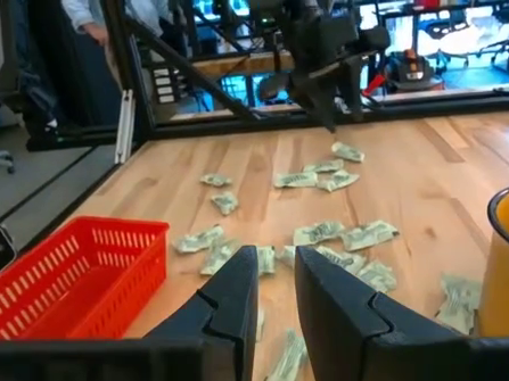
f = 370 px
claw tip to the red basket at pixel <74, 290> distance ... 12.3 inches
